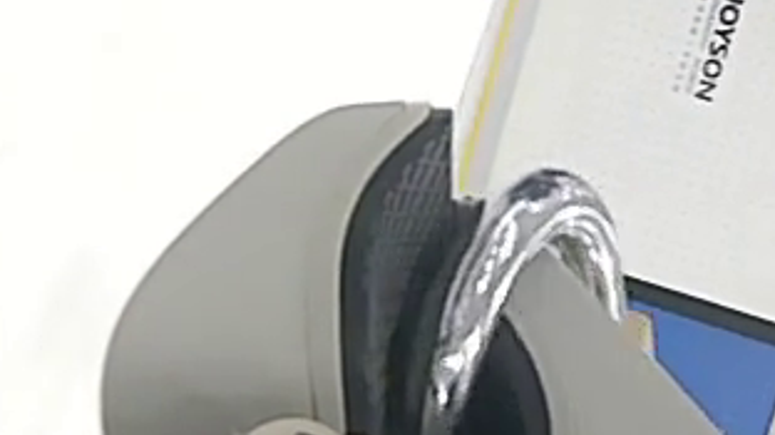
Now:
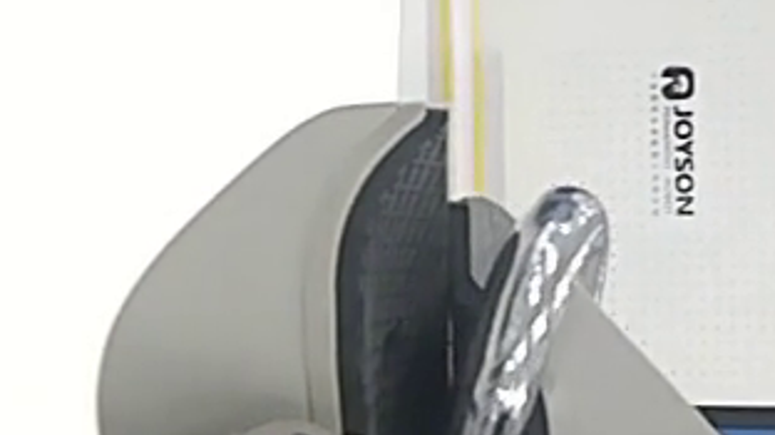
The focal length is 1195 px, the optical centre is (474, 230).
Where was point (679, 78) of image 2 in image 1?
out of view
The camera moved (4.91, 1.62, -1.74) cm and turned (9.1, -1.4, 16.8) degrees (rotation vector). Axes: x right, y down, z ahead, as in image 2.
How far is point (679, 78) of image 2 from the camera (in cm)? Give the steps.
In image 1: out of view, so can't triangulate
Depth: about 308.3 cm
